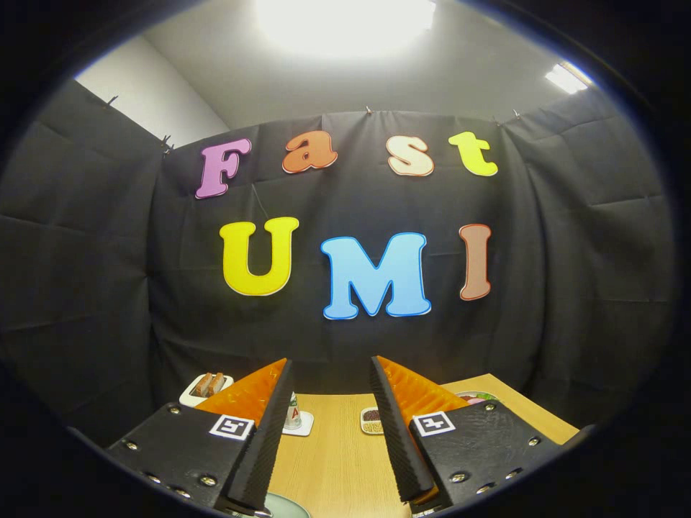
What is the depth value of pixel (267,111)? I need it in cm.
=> Around 220.2 centimetres
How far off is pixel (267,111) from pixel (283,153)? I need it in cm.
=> Around 209.2 centimetres
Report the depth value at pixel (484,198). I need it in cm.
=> Around 84.6 centimetres
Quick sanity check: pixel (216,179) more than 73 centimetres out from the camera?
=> Yes
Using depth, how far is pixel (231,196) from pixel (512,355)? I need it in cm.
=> Around 148.8 centimetres
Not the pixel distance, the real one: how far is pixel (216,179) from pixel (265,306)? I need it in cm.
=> Around 71.2 centimetres
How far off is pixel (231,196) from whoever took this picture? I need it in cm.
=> Around 89.9 centimetres
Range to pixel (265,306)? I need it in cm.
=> Around 81.9 centimetres
